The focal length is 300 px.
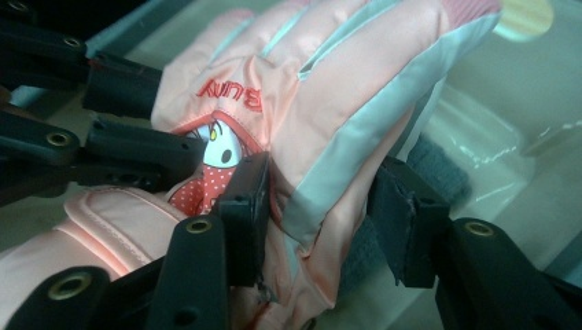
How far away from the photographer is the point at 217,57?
0.333ft

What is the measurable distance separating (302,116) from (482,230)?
5.0 cm

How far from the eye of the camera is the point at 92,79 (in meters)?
0.11

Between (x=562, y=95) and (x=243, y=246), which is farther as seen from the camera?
(x=562, y=95)

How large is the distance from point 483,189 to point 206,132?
0.16 meters

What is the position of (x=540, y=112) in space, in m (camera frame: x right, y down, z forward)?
(0.130, -0.027, 0.154)

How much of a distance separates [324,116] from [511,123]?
155 millimetres

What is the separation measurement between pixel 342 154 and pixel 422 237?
0.03 meters

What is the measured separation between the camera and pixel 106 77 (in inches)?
4.09

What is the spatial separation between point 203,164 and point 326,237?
0.04 m

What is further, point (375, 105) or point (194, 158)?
point (194, 158)

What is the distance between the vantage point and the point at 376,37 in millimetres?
70

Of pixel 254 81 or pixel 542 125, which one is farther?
pixel 542 125

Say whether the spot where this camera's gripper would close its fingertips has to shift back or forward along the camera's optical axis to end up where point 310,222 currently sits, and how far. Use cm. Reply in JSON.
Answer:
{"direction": "back", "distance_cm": 2.4}

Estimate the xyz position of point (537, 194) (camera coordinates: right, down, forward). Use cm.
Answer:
(13.6, 1.6, 16.3)

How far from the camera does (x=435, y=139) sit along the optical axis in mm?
183

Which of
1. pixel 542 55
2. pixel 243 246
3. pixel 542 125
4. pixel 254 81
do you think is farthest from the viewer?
pixel 542 125

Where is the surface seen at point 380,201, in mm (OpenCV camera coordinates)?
(27, 11, 88)

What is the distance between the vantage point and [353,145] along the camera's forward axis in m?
0.08

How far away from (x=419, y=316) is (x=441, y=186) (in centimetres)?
6.8

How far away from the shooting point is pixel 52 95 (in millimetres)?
144

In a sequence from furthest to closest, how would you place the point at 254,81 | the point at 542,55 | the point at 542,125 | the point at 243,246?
the point at 542,125 > the point at 542,55 > the point at 254,81 > the point at 243,246

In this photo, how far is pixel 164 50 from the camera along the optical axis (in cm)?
16.2

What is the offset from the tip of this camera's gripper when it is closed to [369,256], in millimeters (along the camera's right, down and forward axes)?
(34, 43, 50)

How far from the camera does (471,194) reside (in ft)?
0.55

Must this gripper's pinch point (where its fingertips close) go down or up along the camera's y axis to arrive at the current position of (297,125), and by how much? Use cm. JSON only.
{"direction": "up", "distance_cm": 1.7}

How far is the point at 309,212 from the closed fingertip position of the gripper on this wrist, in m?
0.03
